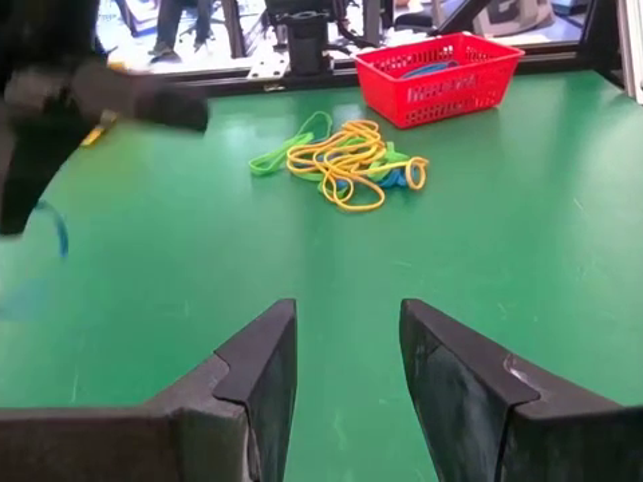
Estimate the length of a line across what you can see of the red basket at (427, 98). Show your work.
Actual size ≈ 16.0 cm
Edge pixels: (363, 94), (517, 62)
Size in the image = sqrt((517 - 363)^2 + (94 - 62)^2) = 157 px
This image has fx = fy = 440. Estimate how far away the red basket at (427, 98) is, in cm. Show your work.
Distance from the camera = focal length * actual size / size in the image = 440 * 16.0 / 157 = 44.8 cm
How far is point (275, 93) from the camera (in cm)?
58.0
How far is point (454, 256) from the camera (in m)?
0.30
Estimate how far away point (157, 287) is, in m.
0.30
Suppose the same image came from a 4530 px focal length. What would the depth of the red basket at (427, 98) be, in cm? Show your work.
Distance from the camera = focal length * actual size / size in the image = 4530 * 16.0 / 157 = 461.7 cm
